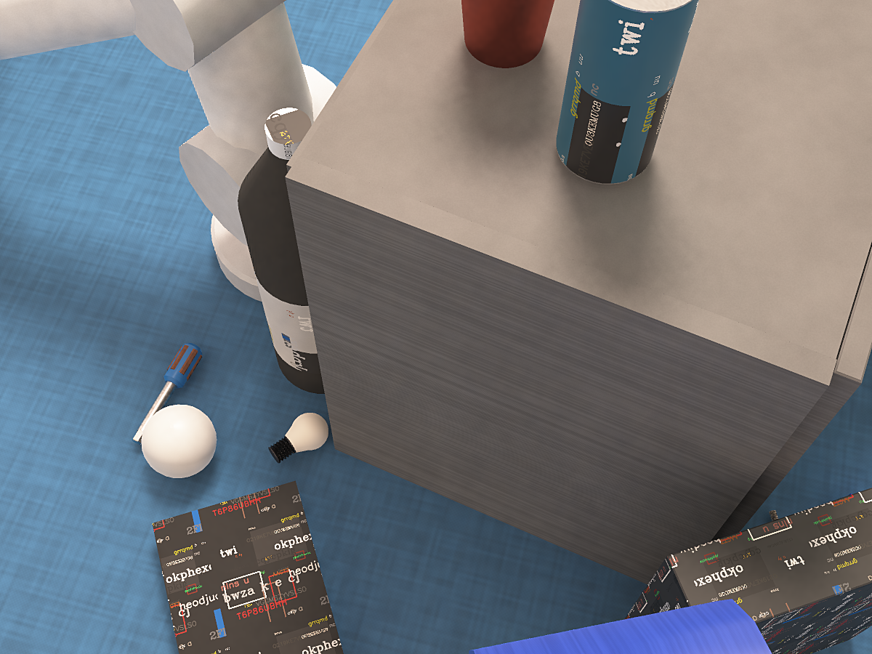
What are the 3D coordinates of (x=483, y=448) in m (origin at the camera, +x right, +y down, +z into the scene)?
(0.034, 0.088, 0.779)

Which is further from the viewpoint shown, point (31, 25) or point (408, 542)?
point (408, 542)

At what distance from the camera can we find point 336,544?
880 millimetres

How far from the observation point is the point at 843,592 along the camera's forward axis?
1.957ft

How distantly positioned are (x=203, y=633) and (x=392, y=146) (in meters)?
0.426

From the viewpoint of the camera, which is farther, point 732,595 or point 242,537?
point 242,537

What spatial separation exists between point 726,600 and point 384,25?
1.242 ft

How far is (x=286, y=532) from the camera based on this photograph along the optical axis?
2.800ft

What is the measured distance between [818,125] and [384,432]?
39.5cm

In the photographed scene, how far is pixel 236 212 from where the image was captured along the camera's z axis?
88.6cm

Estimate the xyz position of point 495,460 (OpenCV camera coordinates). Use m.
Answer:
(0.043, 0.098, 0.787)

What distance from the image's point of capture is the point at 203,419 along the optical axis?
2.888ft

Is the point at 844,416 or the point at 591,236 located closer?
the point at 591,236

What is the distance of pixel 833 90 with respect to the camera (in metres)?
0.618

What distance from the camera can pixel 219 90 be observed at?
31.43 inches

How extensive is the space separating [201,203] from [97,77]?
7.96 inches

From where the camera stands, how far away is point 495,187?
0.582 meters
